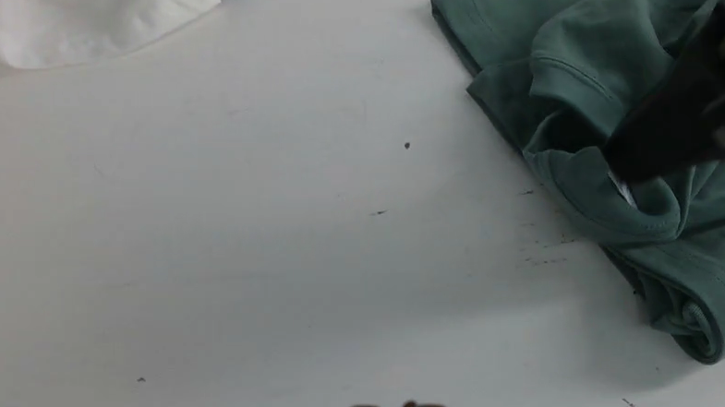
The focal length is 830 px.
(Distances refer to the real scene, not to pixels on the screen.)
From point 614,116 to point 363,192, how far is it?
0.135 m

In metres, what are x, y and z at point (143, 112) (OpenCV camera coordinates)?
(-0.125, -0.052, 0.486)

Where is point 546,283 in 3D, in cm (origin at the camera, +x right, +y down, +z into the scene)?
(9.2, 4.0, 41.4)

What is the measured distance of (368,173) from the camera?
1.500 feet

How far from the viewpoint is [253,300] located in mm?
411

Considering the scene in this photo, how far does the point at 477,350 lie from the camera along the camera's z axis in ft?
1.287

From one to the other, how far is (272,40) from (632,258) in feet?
0.841

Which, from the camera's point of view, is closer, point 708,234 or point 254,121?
point 708,234

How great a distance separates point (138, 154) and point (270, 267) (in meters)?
0.107

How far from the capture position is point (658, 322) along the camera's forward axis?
382mm

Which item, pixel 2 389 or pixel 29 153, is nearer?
pixel 2 389

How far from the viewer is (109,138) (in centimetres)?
47.4

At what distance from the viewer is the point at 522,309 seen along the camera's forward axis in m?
0.405

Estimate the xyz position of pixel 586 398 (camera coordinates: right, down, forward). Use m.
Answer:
(0.103, 0.090, 0.378)

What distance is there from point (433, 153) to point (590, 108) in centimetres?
8.8

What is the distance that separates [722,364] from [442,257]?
142mm

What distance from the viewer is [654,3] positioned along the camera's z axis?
478 mm

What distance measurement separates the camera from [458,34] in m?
0.514

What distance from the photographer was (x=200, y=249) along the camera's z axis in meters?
0.429

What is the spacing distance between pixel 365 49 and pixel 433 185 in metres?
0.111
